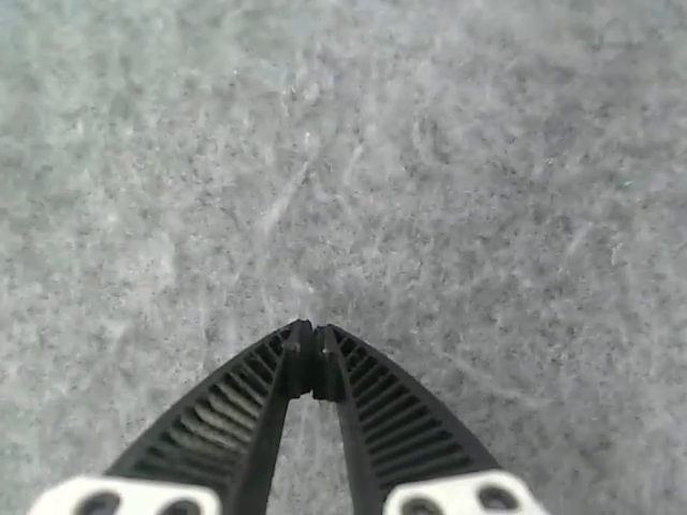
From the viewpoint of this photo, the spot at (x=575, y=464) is 13 centimeters away.
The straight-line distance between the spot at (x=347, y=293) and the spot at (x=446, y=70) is 7 centimeters.
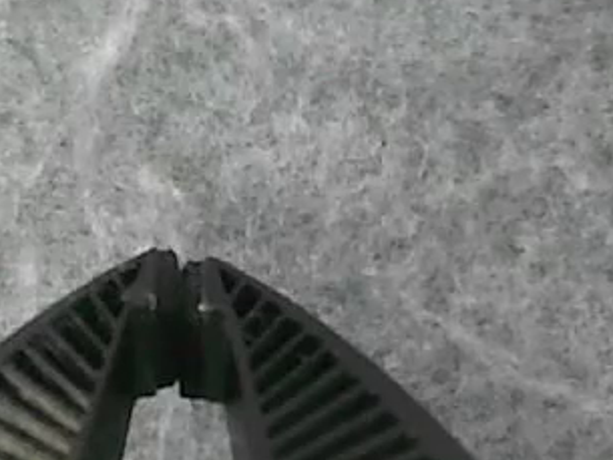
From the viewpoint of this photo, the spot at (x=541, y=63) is 14 centimeters away.
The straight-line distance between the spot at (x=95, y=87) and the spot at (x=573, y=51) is 7 centimeters.
